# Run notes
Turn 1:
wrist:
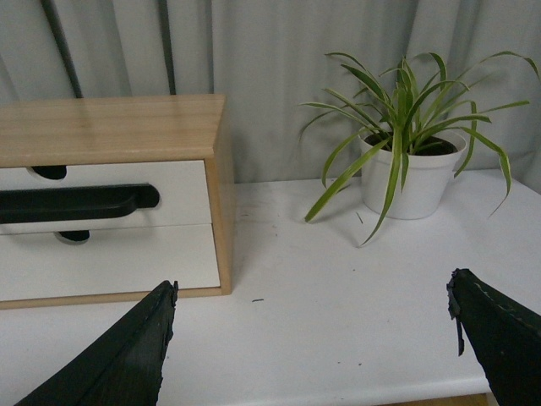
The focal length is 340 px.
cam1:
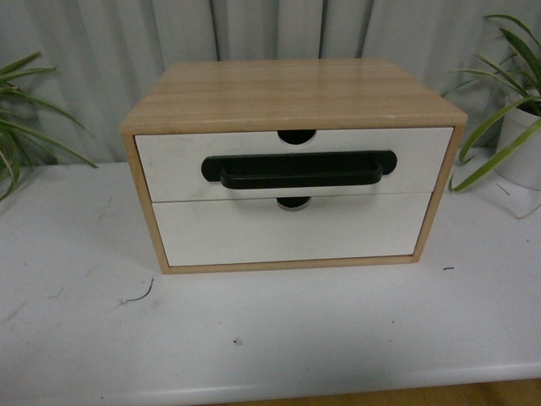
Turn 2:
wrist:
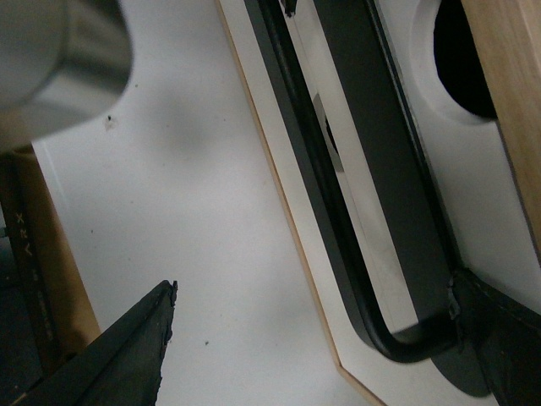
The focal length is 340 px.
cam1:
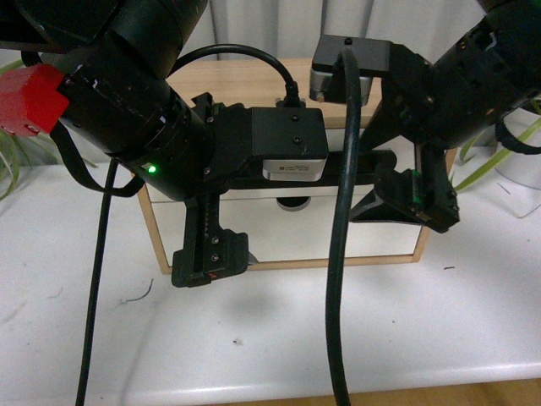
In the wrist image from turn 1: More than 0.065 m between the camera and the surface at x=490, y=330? Yes
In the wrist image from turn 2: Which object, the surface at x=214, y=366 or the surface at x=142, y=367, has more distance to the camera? The surface at x=214, y=366
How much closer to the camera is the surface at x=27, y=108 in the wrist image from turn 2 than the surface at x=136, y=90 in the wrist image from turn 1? 0.449 m
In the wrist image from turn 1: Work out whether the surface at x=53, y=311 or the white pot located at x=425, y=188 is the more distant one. The white pot located at x=425, y=188
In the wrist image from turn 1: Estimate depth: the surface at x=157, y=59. 0.536 m
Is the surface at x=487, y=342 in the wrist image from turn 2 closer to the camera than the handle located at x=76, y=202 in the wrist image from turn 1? Yes
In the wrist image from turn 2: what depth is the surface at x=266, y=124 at 0.267 m
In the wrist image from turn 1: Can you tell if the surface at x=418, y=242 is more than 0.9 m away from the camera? No
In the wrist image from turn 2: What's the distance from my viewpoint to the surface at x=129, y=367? 0.075 m
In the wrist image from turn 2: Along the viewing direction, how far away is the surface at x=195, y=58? 0.279 m
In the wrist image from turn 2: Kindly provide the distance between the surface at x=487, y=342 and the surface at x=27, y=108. 0.153 m
